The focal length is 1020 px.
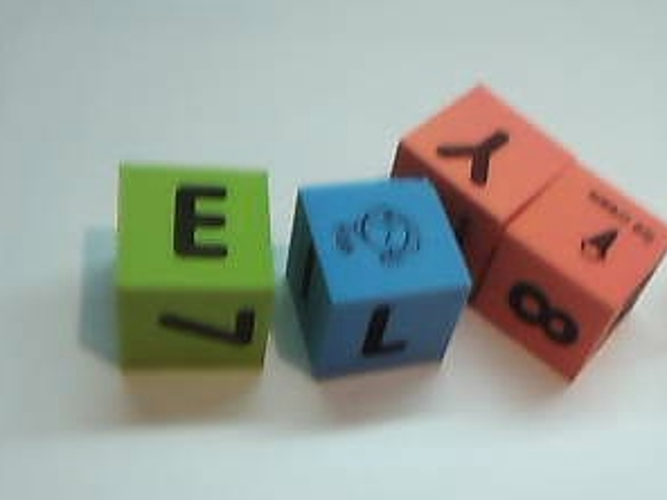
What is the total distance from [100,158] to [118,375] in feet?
0.33

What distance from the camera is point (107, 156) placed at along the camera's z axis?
431 millimetres

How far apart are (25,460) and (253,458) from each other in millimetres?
72

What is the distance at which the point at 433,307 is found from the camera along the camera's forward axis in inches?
14.04

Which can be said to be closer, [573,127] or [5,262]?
[5,262]

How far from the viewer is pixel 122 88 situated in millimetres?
454

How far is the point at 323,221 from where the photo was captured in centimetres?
35.8

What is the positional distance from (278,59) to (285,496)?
215 mm

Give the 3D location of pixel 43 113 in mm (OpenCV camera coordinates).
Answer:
(-116, -55, 440)

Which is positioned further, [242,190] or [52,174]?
[52,174]

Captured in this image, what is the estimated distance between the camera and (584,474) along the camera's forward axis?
0.37m

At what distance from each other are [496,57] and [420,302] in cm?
19.6

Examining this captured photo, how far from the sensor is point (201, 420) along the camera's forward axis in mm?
364

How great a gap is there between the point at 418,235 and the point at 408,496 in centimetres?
9.2

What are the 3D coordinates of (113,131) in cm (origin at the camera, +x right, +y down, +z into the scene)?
(-8.9, -4.8, 43.9)

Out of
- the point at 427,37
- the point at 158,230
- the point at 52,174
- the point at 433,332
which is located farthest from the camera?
the point at 427,37

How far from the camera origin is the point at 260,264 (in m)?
0.34

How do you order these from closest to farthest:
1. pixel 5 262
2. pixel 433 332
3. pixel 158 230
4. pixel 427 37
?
1. pixel 158 230
2. pixel 433 332
3. pixel 5 262
4. pixel 427 37

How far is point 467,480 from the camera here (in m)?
0.36

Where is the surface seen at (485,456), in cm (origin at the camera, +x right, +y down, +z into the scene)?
(5.5, 7.5, 36.7)

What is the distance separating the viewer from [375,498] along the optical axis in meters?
0.35

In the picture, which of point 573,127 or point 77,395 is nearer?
point 77,395

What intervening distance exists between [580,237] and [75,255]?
0.19 meters
